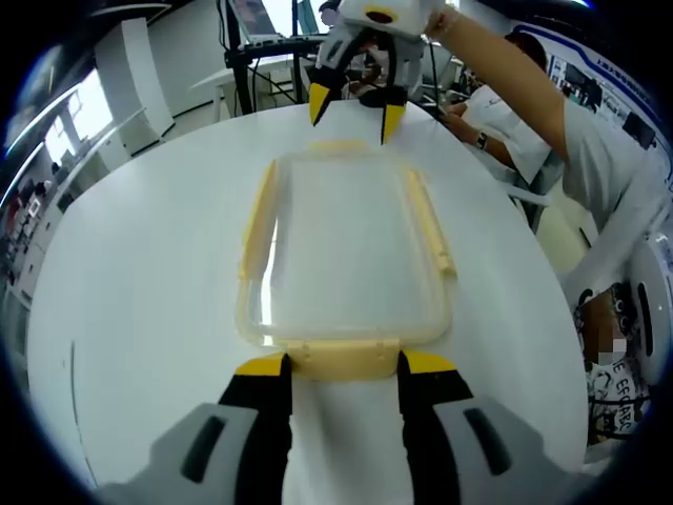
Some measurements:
What's the depth of the point at <321, 271> in this frame? Report lengths in mm.
158

Which has the larger depth value, the point at <319, 108> or the point at <269, 283>?
point at <319, 108>

Okay, the point at <366, 263> versus the point at <322, 168>: which one's closer to the camera?
point at <366, 263>

The point at <194, 95> — depth? Report lengths in mm.
2735

How far away does the point at <348, 249> sit from the point where this was shot? Report lengths in mm.
167

What is the direct line distance between the point at <319, 108> and the point at <194, 95>? Report lengths in mm.
4738

